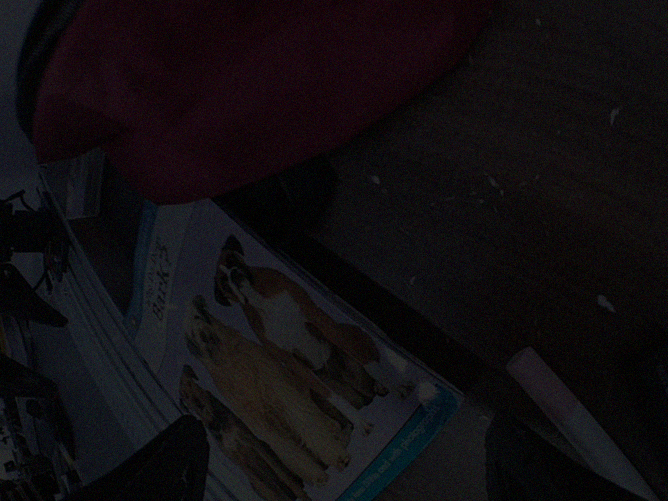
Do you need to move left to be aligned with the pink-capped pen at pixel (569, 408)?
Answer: no
